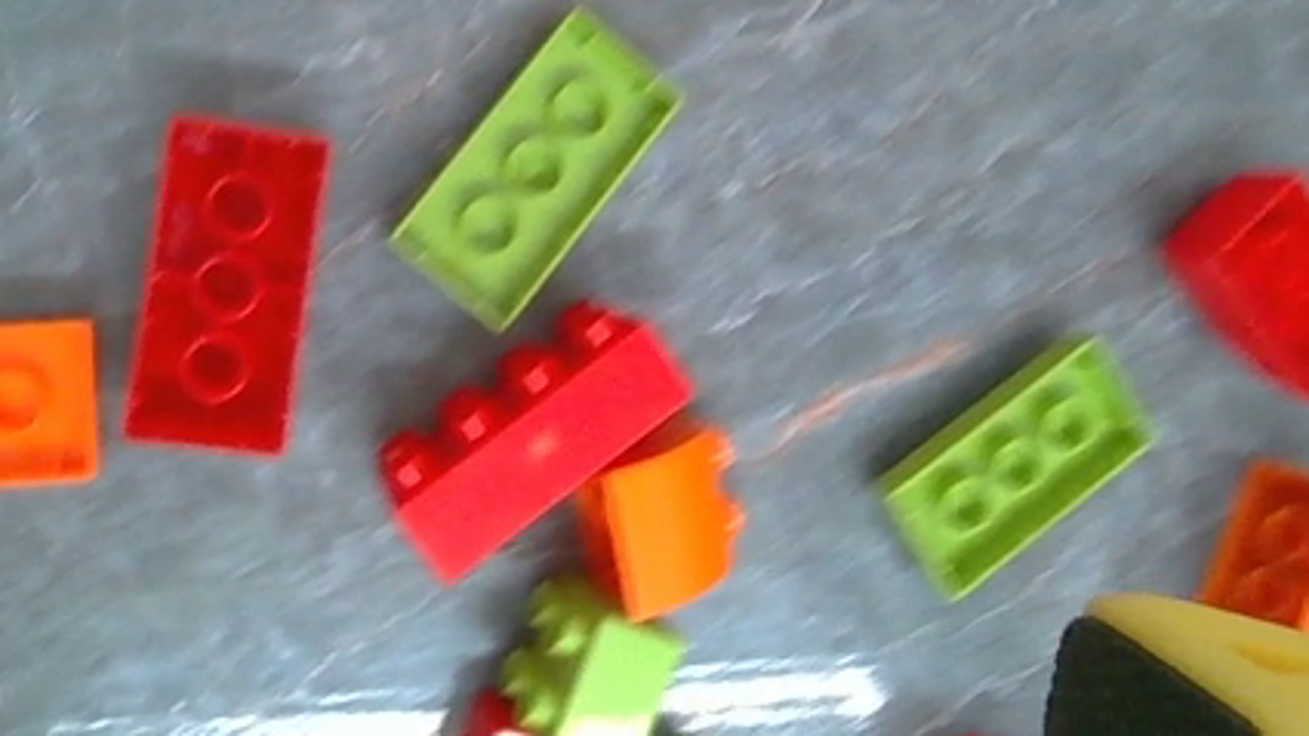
**Question:** If this photo were flipped top-to-bottom, would the lime oblong brick @ x=534, y=164 appear to the left or right of the red oblong brick @ x=226, y=281?
**Answer:** right

**Question:** After a left-right flip of the picture, where would the lime oblong brick @ x=534, y=164 sit relative to the red oblong brick @ x=226, y=281: left or right?
**Answer:** left

